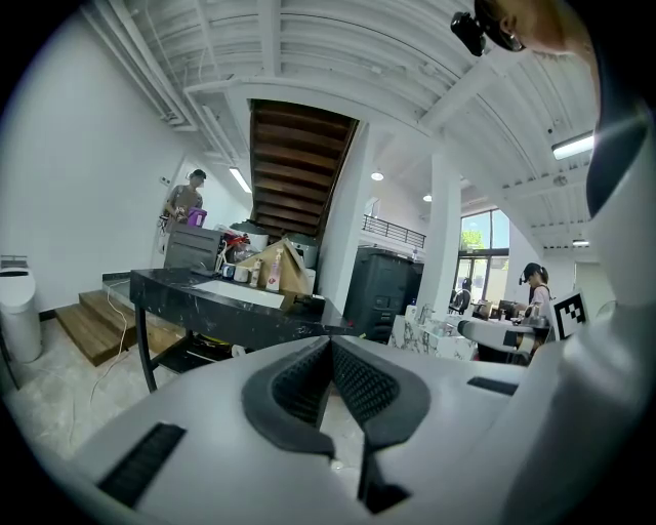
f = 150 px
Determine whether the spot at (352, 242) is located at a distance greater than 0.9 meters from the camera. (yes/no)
Yes.
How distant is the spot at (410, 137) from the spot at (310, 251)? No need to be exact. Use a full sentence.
The direct distance between the spot at (310, 251) and the spot at (410, 137) works out to 1.8 meters.
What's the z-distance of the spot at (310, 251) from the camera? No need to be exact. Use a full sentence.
From the viewpoint of this photo, the spot at (310, 251) is 2.0 meters away.
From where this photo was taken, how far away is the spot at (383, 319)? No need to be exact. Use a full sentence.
Measured from the camera, the spot at (383, 319) is 1.4 meters away.
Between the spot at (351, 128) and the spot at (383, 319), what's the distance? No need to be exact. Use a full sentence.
Taking depth into account, the spot at (351, 128) and the spot at (383, 319) are 2.1 meters apart.
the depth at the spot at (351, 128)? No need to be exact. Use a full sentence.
In this image, the depth of the spot at (351, 128) is roughly 1.4 meters.
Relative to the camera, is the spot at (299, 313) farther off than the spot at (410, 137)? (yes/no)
No.
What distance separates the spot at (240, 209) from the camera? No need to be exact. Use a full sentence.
The distance from the camera to the spot at (240, 209) is 3.8 meters.
